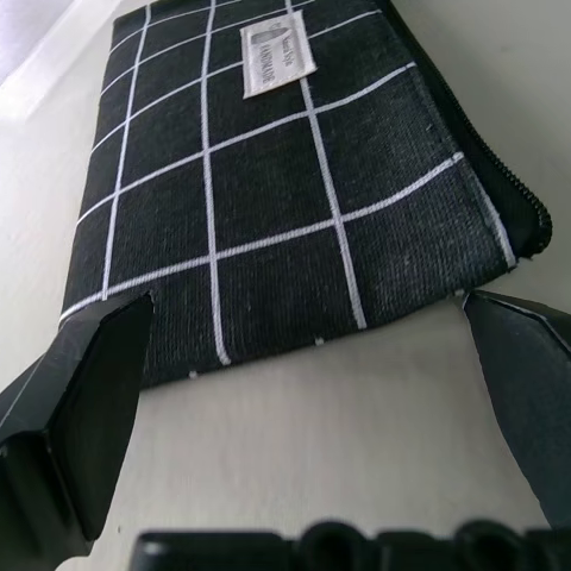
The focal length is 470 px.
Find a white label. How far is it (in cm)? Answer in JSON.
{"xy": [274, 44], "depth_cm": 16.9}
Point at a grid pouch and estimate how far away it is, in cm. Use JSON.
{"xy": [300, 214], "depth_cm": 12.6}
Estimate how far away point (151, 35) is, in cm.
20.8
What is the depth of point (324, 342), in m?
0.114
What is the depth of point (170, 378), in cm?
12.1
